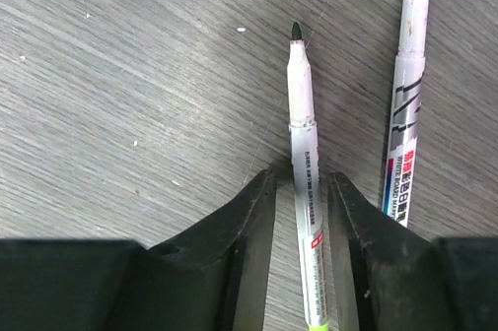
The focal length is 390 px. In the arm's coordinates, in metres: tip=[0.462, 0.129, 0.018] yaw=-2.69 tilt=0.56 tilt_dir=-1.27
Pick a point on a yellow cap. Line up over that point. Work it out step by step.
Yellow cap: at (319, 330)
Spot straight below the gripper: (300, 178)
Error right in the image: about 0.008 m
Error up in the image: about -0.073 m
Image right, in the arm's axes = (cos(yaw), sin(yaw)) = (cos(-2.69), sin(-2.69)) = (-0.900, -0.436)
Image up, in the arm's axes = (-sin(yaw), cos(yaw)) = (0.436, -0.900)
Move = error right * image right + error up * image up = 0.008 * (-0.900, -0.436) + (-0.073) * (0.436, -0.900) = (-0.039, 0.062) m
Goal = tip + move = (0.462, 0.129) + (-0.039, 0.062) = (0.423, 0.191) m
Distance to move = sqrt((-0.039)^2 + 0.062^2) = 0.073 m
Already lined up (within 0.02 m)? 0.073 >= 0.02, so no
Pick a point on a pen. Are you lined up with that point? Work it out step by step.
Pen: at (411, 54)
Spot straight below the gripper: (300, 178)
Error right in the image: about 0.037 m
Error up in the image: about 0.048 m
Image right, in the arm's axes = (cos(yaw), sin(yaw)) = (cos(-2.69), sin(-2.69)) = (-0.900, -0.436)
Image up, in the arm's axes = (-sin(yaw), cos(yaw)) = (0.436, -0.900)
Move = error right * image right + error up * image up = 0.037 * (-0.900, -0.436) + 0.048 * (0.436, -0.900) = (-0.012, -0.059) m
Goal = tip + move = (0.462, 0.129) + (-0.012, -0.059) = (0.450, 0.070) m
Distance to move = sqrt((-0.012)^2 + (-0.059)^2) = 0.060 m
Lined up (within 0.02 m)? 0.060 >= 0.02, so no
